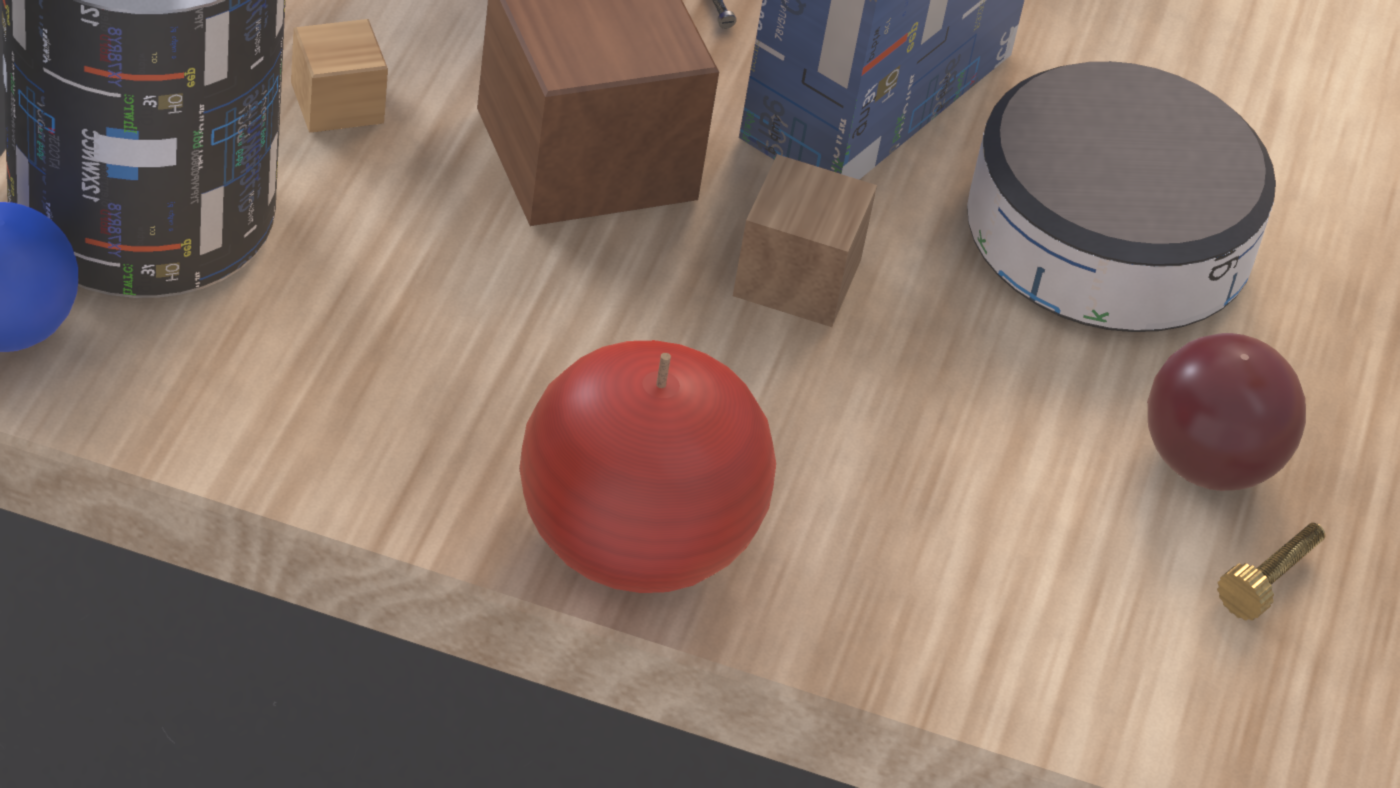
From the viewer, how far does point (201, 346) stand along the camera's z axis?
3.111 ft

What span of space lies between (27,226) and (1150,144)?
1.043 ft

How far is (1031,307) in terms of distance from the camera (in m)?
0.998

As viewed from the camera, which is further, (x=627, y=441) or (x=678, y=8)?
(x=678, y=8)

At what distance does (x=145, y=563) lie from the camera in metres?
1.887

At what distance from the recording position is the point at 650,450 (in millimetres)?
865

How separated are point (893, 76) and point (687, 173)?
0.066 m

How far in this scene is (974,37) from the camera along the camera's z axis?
1.041 meters

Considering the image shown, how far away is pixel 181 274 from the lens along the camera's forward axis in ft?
3.115

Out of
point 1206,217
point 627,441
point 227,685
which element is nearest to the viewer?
point 627,441

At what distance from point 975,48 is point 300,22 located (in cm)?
20.2

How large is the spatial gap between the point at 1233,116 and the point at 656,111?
0.560ft

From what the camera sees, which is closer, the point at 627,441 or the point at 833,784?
the point at 627,441

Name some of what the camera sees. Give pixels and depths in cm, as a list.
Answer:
- can (1120,196): 98.3 cm
- bolt (1254,583): 91.6 cm

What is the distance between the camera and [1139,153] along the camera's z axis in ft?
3.271

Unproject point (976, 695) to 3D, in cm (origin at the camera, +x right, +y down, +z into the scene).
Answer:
(7.1, 7.7, 89.6)

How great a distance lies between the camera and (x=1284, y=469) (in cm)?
96.6

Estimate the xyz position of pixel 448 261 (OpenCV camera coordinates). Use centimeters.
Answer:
(-7.1, -3.7, 98.3)
